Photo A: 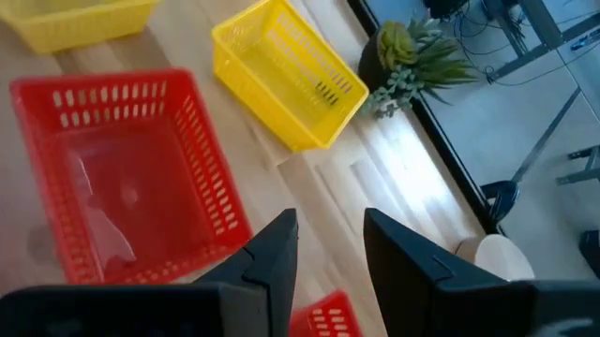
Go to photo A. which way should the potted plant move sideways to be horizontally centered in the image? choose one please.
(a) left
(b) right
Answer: (a)
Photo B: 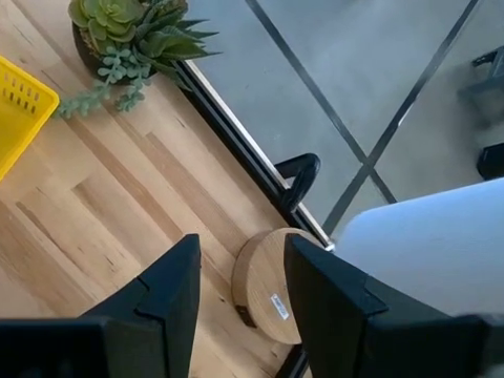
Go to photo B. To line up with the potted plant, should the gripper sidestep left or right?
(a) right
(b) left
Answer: (b)
